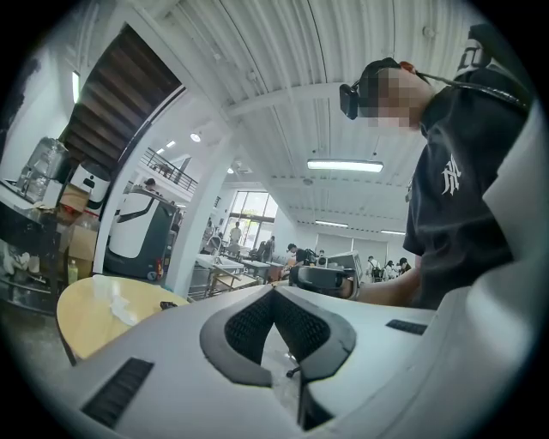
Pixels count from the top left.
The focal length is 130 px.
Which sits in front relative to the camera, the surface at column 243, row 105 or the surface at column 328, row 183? The surface at column 243, row 105.
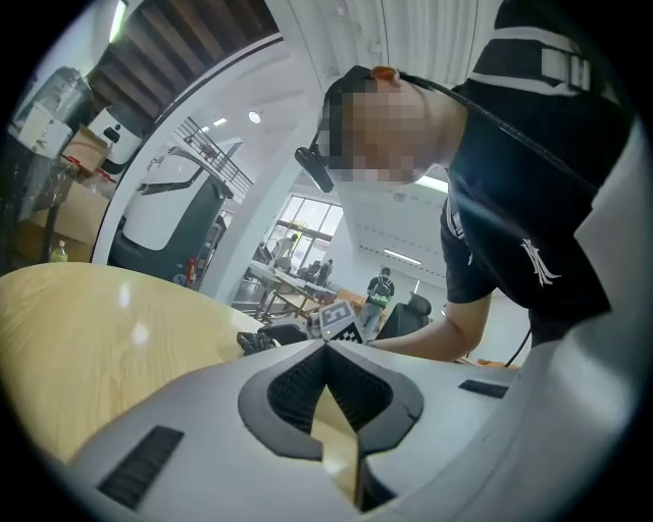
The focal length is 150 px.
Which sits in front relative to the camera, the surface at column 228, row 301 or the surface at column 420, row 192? The surface at column 228, row 301.
